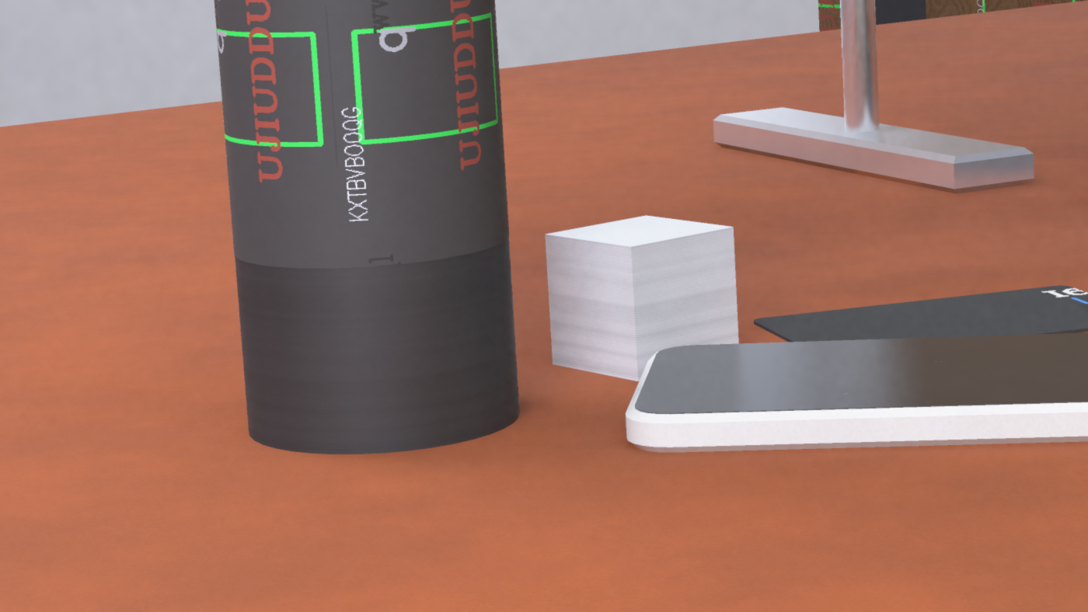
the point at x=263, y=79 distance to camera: 24 in
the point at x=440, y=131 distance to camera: 24 in
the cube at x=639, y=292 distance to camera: 26 in
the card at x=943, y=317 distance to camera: 28 in
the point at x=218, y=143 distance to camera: 45 in
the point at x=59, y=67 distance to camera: 135 in
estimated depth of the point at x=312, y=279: 24 in
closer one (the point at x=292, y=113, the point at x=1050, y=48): the point at x=292, y=113
